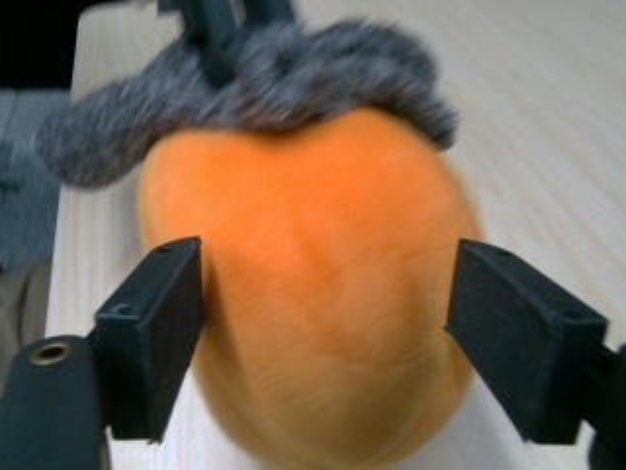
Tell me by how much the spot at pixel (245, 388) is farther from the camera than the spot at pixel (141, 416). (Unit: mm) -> approx. 48 millimeters
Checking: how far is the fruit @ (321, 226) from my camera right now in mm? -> approx. 115 millimeters
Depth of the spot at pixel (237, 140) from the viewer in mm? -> approx. 126 millimeters
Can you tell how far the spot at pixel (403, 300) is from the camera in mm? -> approx. 115 millimeters
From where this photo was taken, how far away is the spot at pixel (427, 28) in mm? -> approx. 397 millimeters
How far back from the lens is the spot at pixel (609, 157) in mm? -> approx. 286 millimeters
